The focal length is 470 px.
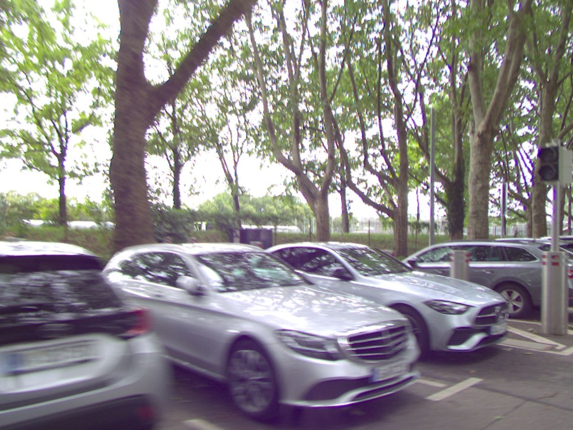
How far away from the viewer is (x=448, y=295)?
5.94 metres

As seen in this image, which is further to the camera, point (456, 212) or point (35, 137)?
point (456, 212)

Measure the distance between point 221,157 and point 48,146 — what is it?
36.1 ft

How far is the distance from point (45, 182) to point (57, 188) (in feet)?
3.31

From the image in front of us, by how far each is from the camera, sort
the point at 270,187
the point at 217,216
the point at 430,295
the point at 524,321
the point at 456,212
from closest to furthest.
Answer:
the point at 430,295, the point at 524,321, the point at 217,216, the point at 456,212, the point at 270,187

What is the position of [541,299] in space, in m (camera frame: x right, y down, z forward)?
(4.73, 1.55, 9.45)

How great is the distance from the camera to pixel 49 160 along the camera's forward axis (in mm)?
23781

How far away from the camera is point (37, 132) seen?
2600 cm

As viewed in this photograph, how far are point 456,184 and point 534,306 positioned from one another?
24706 mm

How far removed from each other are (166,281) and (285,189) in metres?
42.9

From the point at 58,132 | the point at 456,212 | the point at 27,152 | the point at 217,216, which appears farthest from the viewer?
the point at 456,212

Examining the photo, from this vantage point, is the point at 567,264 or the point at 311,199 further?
the point at 311,199

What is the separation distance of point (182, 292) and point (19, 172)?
26.8 meters

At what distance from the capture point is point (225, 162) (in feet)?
115

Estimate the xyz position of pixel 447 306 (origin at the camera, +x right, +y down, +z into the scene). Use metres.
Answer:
(1.95, 1.08, 6.05)

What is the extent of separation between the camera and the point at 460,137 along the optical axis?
33235mm

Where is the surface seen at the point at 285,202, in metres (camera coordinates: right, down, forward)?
(-0.19, -1.14, 45.45)

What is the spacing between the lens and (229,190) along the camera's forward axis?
129 feet

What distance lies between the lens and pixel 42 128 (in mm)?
30047

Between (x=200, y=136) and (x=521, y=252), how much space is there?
2731 cm

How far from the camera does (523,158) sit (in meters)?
50.9

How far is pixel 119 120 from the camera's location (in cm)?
783
